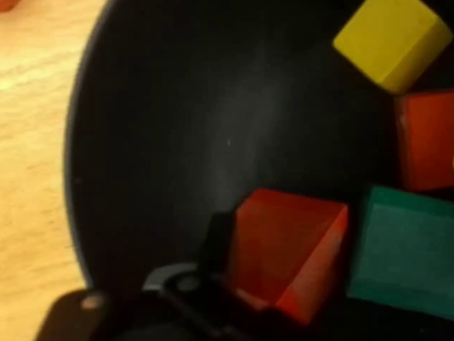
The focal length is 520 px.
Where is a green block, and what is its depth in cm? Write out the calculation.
Pixel: (421, 254)
Edge pixels: (406, 309), (431, 198)
Size in the image = sqrt((431 - 406)**2 + (309 - 198)**2) = 114 px
Physical size ~ 3.8 cm
Depth = focal length * physical size / size in the image = 520 * 3.8 / 114 = 17.3 cm
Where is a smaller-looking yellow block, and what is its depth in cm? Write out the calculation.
Pixel: (390, 33)
Edge pixels: (361, 72), (423, 3)
Size in the image = sqrt((423 - 361)**2 + (72 - 3)**2) = 93 px
Physical size ~ 2.8 cm
Depth = focal length * physical size / size in the image = 520 * 2.8 / 93 = 15.7 cm
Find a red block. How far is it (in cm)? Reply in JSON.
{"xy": [287, 250], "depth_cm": 16.2}
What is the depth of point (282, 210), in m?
0.17
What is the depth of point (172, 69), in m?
0.16
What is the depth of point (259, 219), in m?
0.17
